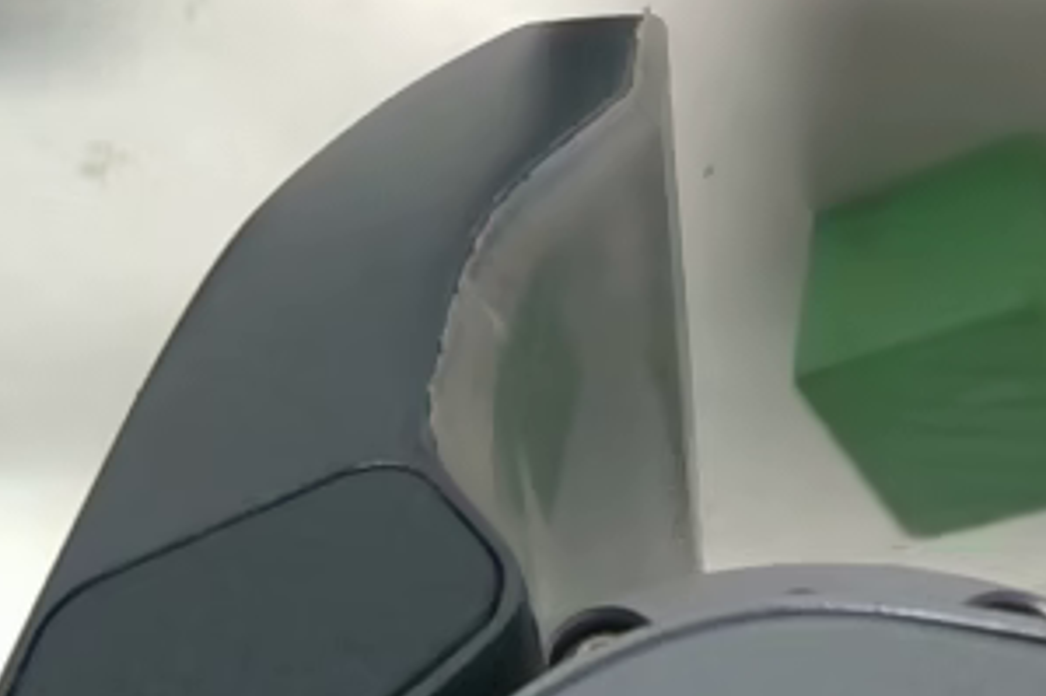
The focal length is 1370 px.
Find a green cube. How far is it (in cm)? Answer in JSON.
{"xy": [967, 354], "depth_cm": 19.1}
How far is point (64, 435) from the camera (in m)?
0.31
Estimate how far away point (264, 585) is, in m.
0.07
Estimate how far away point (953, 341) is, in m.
0.19
